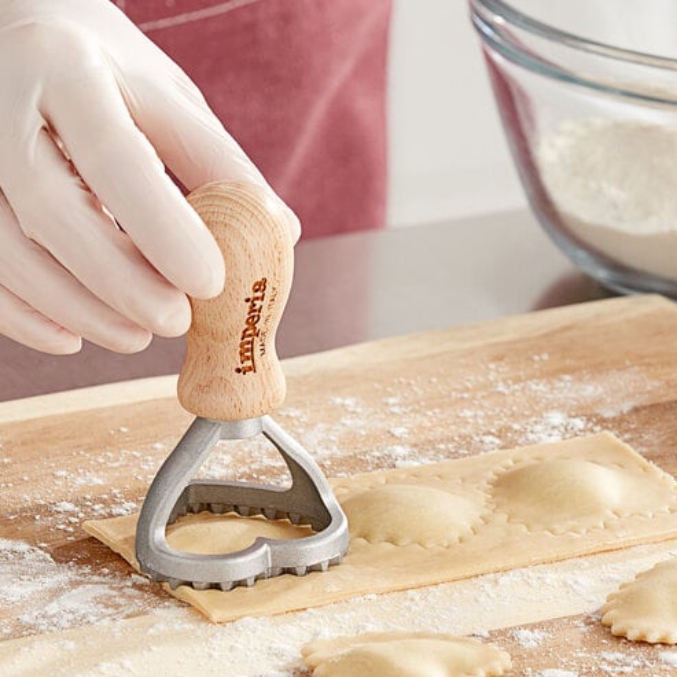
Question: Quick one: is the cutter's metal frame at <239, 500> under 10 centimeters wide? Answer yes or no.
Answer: Yes.

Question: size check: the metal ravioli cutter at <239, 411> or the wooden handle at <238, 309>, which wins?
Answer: The metal ravioli cutter.

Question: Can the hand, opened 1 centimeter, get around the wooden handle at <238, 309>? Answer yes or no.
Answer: No.

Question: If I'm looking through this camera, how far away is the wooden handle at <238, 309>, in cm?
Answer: 71.6 centimeters.

